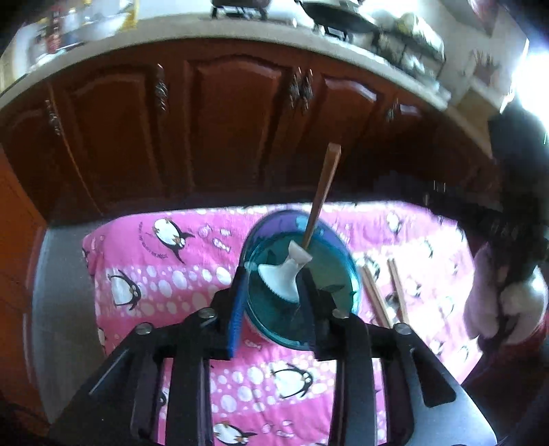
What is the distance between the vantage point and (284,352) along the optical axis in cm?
24.0

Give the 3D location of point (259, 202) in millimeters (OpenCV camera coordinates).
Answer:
(-59, -102, 998)

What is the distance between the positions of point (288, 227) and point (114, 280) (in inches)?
9.43

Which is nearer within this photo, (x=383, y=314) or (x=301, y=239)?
(x=301, y=239)

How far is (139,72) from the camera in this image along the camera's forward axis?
0.37 metres

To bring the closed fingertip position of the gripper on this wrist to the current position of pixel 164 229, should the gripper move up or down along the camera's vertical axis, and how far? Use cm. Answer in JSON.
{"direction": "up", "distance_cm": 2.8}

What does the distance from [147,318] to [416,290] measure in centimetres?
45.8

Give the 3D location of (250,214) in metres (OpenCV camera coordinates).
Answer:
(-0.028, -0.014, 0.290)

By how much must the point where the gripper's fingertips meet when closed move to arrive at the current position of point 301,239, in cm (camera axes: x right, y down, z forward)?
(2.9, -2.0, 7.3)

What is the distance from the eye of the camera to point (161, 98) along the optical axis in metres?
0.46

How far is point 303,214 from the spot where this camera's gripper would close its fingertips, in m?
0.08

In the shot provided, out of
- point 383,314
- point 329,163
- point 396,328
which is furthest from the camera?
point 383,314

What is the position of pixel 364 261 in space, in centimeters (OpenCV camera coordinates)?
(16.1, 6.4, 34.1)

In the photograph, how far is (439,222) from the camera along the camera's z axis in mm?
413

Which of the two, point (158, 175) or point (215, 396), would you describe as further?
point (158, 175)

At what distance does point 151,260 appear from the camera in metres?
0.24

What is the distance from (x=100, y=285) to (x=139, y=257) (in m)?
0.09

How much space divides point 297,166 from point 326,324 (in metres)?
0.83

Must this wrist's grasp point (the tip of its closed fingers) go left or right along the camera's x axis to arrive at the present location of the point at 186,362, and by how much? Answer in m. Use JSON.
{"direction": "left", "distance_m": 0.027}

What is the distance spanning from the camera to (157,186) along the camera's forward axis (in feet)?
2.40

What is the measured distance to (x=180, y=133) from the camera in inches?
23.08

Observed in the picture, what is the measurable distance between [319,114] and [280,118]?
14.2cm

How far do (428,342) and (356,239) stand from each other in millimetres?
258

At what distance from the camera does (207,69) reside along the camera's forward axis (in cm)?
44.1

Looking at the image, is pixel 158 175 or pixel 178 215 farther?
pixel 158 175

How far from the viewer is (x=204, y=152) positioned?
0.68 metres

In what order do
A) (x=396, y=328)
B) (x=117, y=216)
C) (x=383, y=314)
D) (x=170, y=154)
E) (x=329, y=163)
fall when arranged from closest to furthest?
1. (x=396, y=328)
2. (x=329, y=163)
3. (x=383, y=314)
4. (x=170, y=154)
5. (x=117, y=216)
